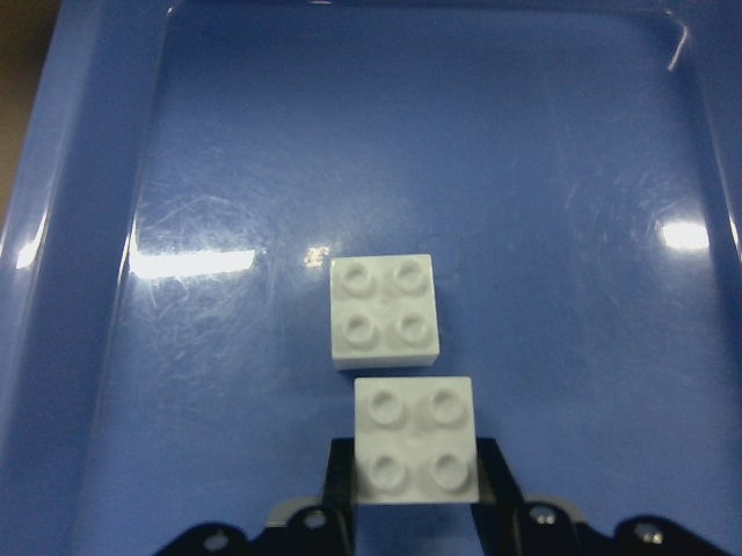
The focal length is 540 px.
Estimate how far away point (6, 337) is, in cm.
14.8
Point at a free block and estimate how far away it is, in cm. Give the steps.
Pixel: (384, 312)
Opposite edges: (331, 309), (435, 309)
Size in the image = 435 - 331 = 104 px
Real size ≈ 3.1 cm
Distance = focal length × real size / size in the image = 540 × 3.1 / 104 = 16.1 cm
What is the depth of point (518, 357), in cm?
17.7
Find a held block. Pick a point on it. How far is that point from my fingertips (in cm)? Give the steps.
Where the fingertips would meet: pixel (414, 475), depth ≈ 16.0 cm
Held block: pixel (415, 440), depth ≈ 14.4 cm
Ahead = object depth - fingertip depth = 14.4 - 16.0 = -1.6 cm
Right of the fingertips ≈ -0.1 cm
Down from the fingertips ≈ -1.5 cm
Straight-line distance = √(ahead² + right² + down²) = √((-1.6)² + (-0.1)² + (-1.5)²) = 2.2 cm
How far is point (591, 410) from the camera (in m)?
0.17
